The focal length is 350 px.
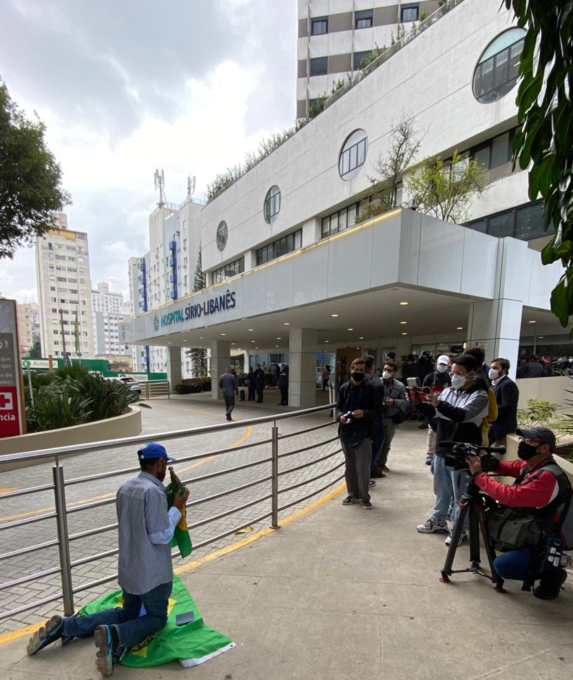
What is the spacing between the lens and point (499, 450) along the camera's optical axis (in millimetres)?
2720

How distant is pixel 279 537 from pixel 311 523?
16.5 inches

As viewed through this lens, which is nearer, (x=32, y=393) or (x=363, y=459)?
(x=363, y=459)

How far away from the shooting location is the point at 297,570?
2.78 metres

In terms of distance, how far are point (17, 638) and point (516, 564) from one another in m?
3.30

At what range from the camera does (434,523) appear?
3.41 metres

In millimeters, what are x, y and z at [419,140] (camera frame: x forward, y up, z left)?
(15558, 8946, -5961)

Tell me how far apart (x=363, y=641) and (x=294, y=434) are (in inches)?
76.5

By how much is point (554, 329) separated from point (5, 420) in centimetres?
2031

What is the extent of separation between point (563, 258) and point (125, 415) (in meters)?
9.08

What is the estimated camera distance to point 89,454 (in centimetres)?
766

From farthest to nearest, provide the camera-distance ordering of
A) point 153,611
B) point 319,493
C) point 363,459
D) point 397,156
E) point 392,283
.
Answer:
point 397,156 > point 392,283 > point 319,493 > point 363,459 > point 153,611

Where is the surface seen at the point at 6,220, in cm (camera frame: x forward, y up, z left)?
(1248, 431, 1007)

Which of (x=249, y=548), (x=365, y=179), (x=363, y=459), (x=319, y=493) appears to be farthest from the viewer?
(x=365, y=179)

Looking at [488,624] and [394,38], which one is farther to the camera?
[394,38]

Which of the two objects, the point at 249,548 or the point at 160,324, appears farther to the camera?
the point at 160,324

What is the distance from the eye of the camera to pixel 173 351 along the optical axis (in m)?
27.3

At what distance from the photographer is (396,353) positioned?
70.4ft

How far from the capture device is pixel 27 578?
7.22 feet

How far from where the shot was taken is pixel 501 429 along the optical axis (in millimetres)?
4395

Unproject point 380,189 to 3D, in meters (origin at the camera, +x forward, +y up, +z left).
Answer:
(15.02, 6.51, -4.05)

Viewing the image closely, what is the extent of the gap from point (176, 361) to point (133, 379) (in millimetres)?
12278

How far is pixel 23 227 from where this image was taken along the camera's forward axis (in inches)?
519
